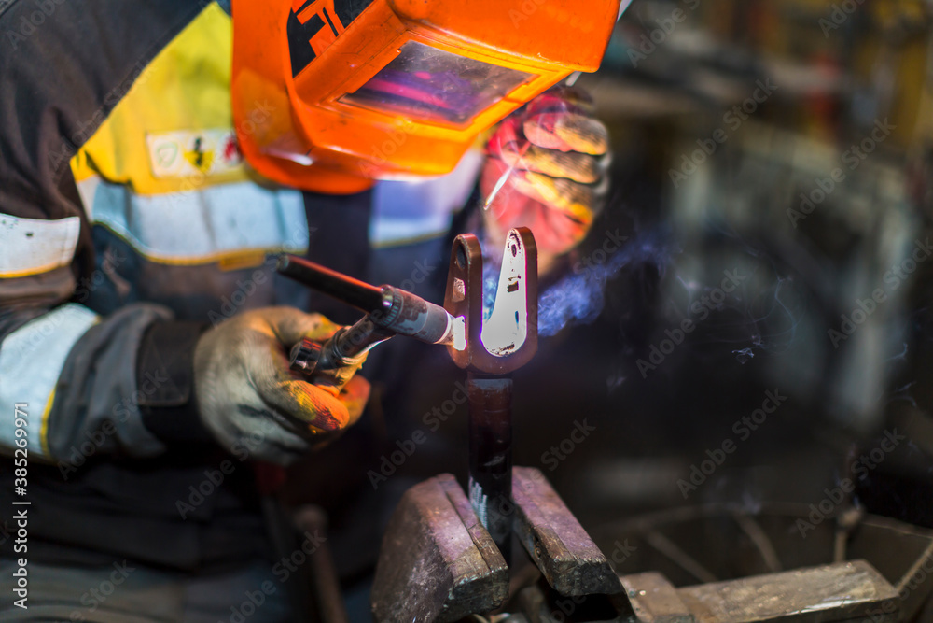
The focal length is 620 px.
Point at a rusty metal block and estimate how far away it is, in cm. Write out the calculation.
Location: (558, 539)
Opposite edges: (512, 469), (596, 593)
Apparent size = sqrt((596 - 512)^2 + (593 - 469)^2) = 150 px
Real size ≈ 11.4 cm
Distance = focal length * real size / apparent size = 620 * 11.4 / 150 = 47.1 cm
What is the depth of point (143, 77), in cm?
71.2
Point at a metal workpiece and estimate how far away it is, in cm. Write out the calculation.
Location: (494, 364)
Opposite edges: (503, 555), (511, 230)
Apparent size = sqrt((511 - 503)^2 + (555 - 230)^2) = 325 px
Real size ≈ 23.5 cm
Distance = focal length * real size / apparent size = 620 * 23.5 / 325 = 44.8 cm
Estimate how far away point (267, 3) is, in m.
0.56
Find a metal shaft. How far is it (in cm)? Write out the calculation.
Location: (493, 455)
Opposite edges: (487, 376), (506, 561)
Apparent size = sqrt((506 - 487)^2 + (561 - 376)^2) = 186 px
Real size ≈ 14.6 cm
Distance = focal length * real size / apparent size = 620 * 14.6 / 186 = 48.7 cm
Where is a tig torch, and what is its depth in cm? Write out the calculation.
Location: (369, 327)
Opposite edges: (276, 269), (465, 329)
Apparent size = sqrt((465 - 276)^2 + (329 - 269)^2) = 198 px
Real size ≈ 13.7 cm
Distance = focal length * real size / apparent size = 620 * 13.7 / 198 = 42.9 cm
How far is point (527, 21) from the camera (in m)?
0.47
